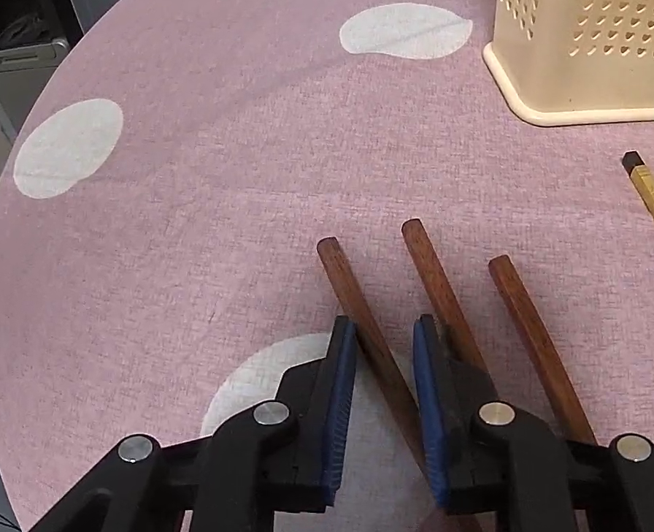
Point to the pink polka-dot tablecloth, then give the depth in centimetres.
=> x=237, y=135, 18.2 cm
